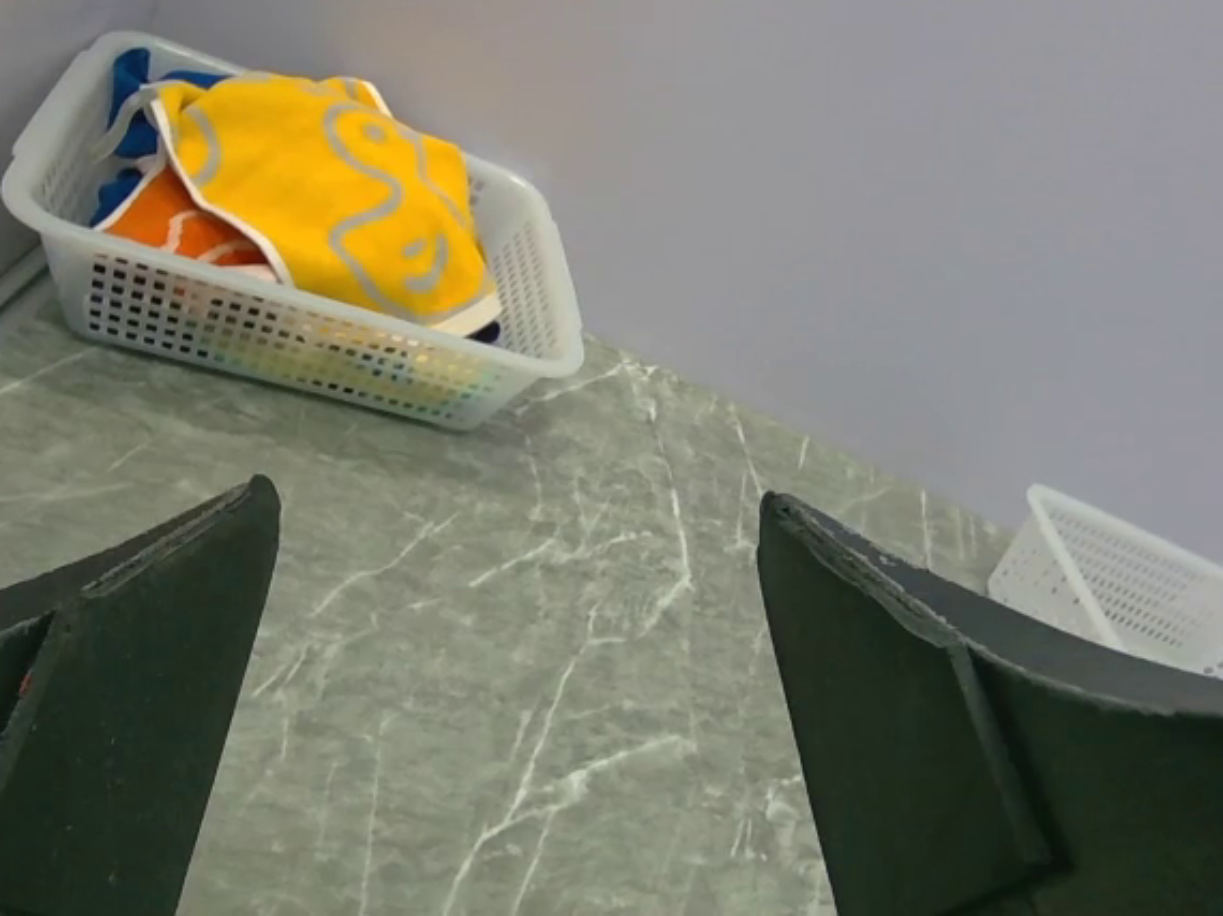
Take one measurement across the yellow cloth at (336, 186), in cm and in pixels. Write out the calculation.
Real size ≈ 21.2 cm
Opposite edges: (161, 136), (472, 226)
Size in the image = √((472 - 161)² + (226 - 136)²) = 324 px
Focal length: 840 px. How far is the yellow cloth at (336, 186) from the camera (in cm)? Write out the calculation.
Depth = focal length × real size / size in the image = 840 × 21.2 / 324 = 55.0 cm
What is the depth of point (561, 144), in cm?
69.9
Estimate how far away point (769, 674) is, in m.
0.58
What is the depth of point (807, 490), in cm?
78.1
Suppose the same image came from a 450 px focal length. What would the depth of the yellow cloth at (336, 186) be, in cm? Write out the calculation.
Depth = focal length × real size / size in the image = 450 × 21.2 / 324 = 29.4 cm
